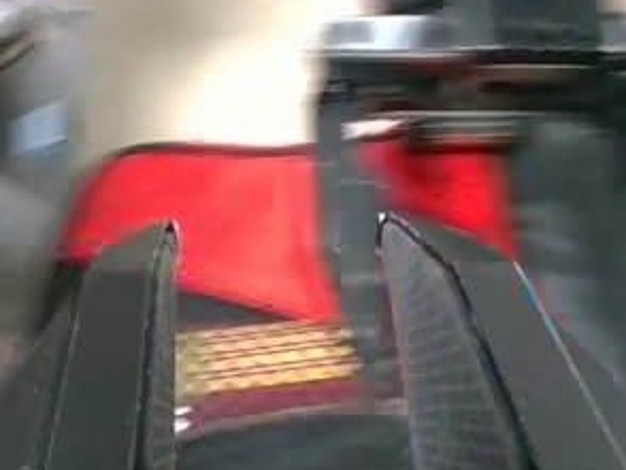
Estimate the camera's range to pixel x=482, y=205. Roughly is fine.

Approximately 23 centimeters.

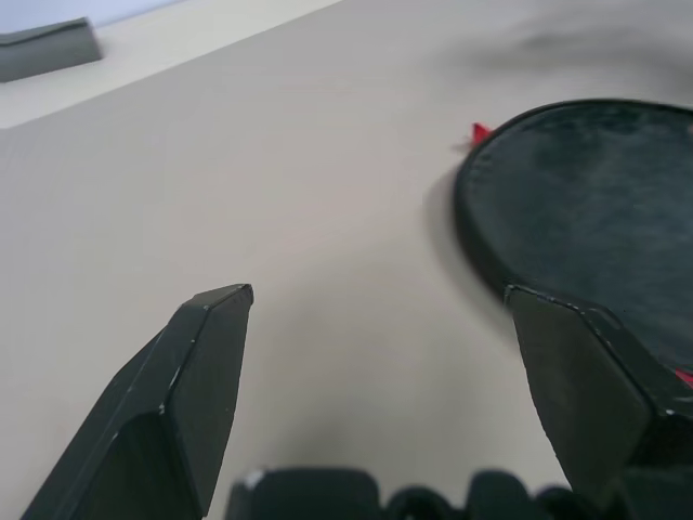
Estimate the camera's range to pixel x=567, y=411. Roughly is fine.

Approximately 8 centimeters.

